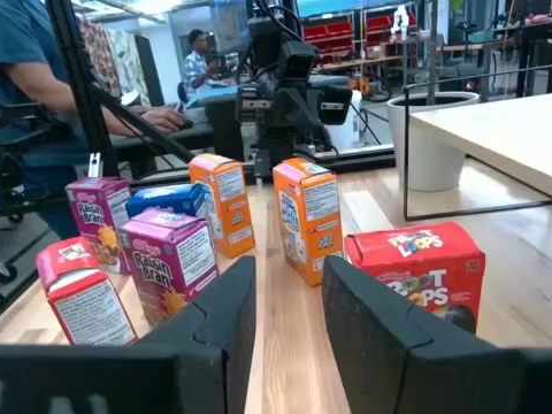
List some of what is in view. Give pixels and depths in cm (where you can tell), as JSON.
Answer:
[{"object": "red box", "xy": [418, 270], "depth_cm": 21.4}, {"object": "person", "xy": [9, 69]}]

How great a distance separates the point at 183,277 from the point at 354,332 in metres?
0.230

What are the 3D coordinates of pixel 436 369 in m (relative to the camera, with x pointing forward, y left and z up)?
(0.053, -0.022, -0.023)

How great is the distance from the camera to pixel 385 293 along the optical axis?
3.20 inches

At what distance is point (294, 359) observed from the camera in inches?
11.73

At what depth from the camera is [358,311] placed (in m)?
0.079

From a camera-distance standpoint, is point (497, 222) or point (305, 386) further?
point (497, 222)

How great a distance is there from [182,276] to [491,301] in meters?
0.266

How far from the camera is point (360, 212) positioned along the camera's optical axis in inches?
20.82

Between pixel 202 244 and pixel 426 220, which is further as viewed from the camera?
pixel 426 220

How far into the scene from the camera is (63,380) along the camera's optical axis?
34 mm

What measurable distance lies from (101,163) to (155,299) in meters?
0.413

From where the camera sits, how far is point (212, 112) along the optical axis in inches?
38.38

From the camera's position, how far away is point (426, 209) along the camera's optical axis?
1.676 ft

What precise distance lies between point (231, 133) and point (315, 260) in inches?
26.47

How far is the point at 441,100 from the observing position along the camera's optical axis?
1.776 feet

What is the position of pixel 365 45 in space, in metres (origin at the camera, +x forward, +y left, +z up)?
(3.322, -0.778, 1.422)
